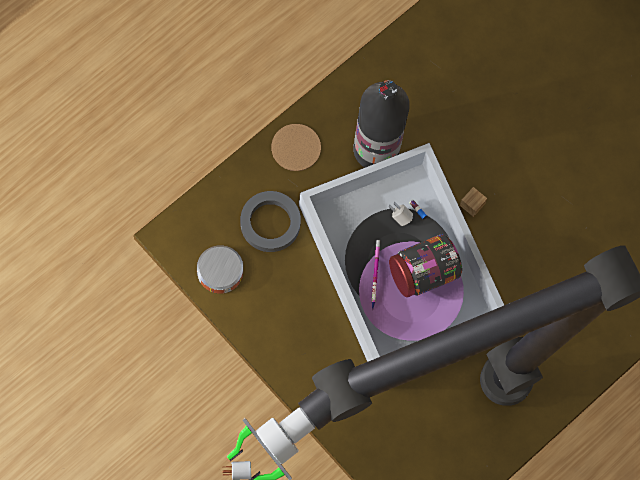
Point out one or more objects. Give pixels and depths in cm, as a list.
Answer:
- block [473, 201]: 346.9 cm
- bottle [380, 123]: 328.8 cm

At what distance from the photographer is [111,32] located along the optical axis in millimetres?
4262

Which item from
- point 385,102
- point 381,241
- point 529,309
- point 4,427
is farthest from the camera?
point 4,427

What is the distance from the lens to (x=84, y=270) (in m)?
4.09

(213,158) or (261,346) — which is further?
(213,158)

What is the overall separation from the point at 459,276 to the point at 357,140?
1.046 feet

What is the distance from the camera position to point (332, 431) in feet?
11.04

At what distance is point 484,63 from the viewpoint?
3589 mm

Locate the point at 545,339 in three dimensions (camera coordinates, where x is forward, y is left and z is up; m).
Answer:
(3.122, -0.379, -0.167)

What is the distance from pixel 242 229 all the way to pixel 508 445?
0.63m

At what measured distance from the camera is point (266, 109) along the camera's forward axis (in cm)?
422.1

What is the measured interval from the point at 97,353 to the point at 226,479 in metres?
0.40

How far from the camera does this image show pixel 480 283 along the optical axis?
3.43 metres

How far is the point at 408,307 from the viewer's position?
11.197 feet

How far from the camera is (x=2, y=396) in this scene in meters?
4.00

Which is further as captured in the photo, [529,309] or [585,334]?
[585,334]

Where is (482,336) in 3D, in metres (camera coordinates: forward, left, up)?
(2.962, -0.259, -0.154)

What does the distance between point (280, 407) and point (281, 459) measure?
3.269 ft
